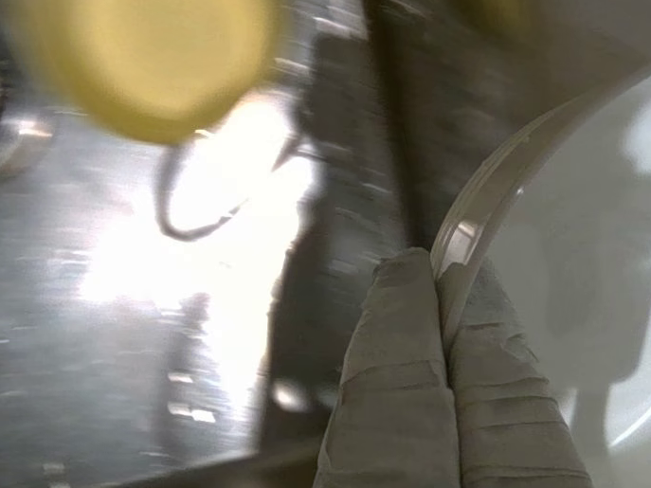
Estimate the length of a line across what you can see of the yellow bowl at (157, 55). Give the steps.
Physical span ≈ 13.7 cm
Opposite edges: (22, 55), (276, 55)
Span in pixels = 276 - 22 = 254 px
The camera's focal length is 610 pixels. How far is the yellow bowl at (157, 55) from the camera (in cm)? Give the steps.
Depth = focal length * physical span / span in pixels = 610 * 13.7 / 254 = 32.9 cm
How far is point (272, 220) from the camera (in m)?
0.370
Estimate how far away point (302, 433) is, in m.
0.404
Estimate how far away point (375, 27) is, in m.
0.350
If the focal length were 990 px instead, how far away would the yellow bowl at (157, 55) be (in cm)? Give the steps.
Depth = focal length * physical span / span in pixels = 990 * 13.7 / 254 = 53.4 cm
